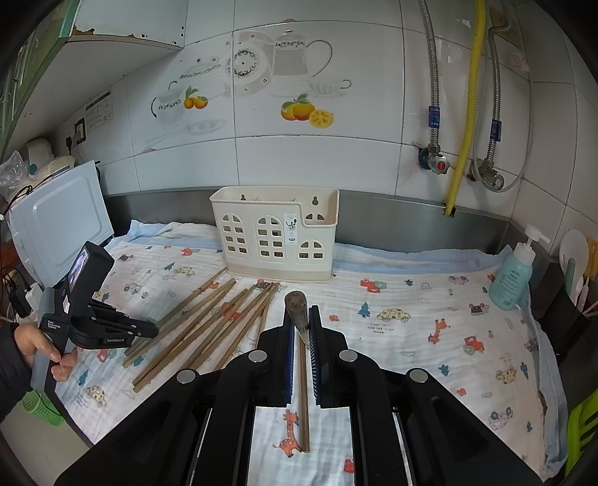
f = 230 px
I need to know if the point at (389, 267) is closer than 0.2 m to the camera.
no
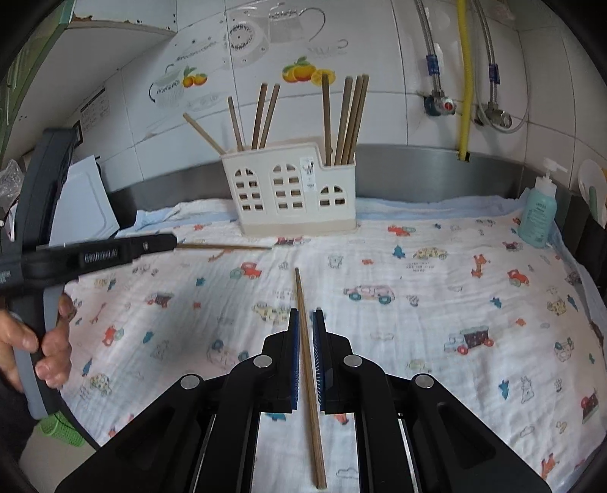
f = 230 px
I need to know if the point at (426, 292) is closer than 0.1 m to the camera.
no
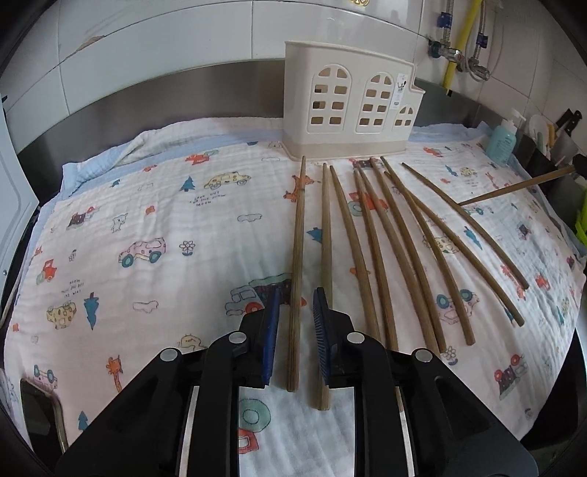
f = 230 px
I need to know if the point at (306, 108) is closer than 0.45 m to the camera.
yes
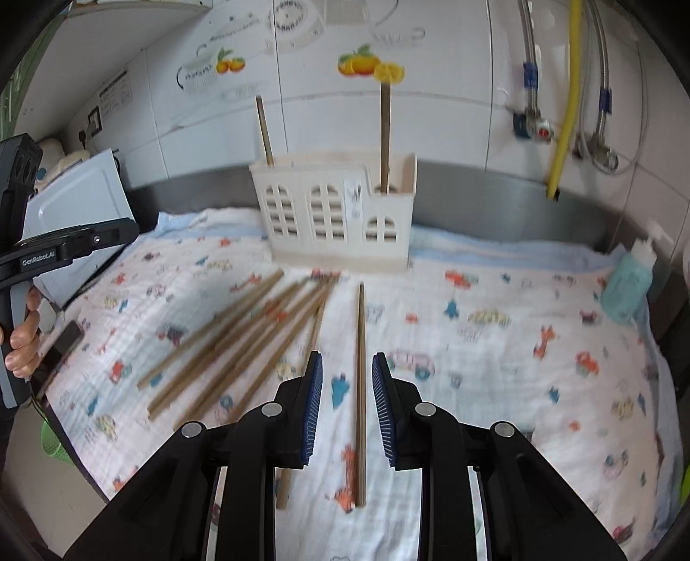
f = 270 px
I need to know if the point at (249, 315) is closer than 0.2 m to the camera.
no
